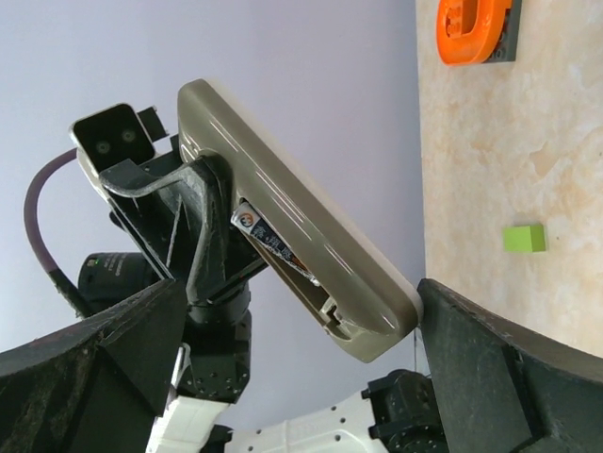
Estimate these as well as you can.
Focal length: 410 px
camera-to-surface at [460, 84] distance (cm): 52
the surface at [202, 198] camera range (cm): 16
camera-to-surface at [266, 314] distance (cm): 76
